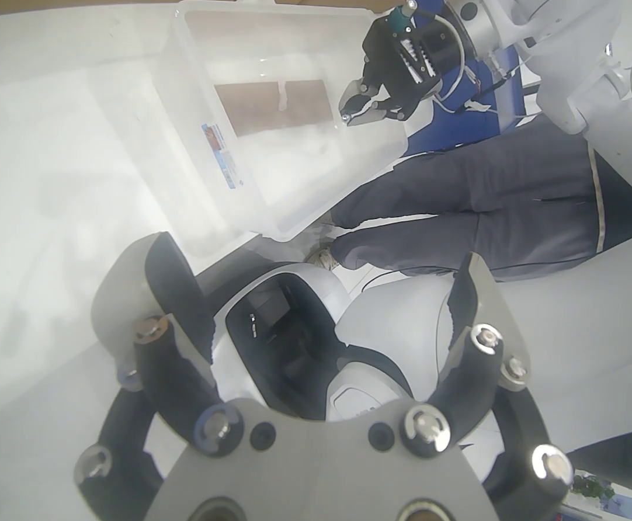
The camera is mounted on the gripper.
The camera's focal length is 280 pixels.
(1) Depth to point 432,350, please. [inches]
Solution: 14.5 in.
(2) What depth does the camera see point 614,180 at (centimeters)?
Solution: 49.2 cm.
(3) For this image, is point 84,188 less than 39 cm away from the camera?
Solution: Yes.
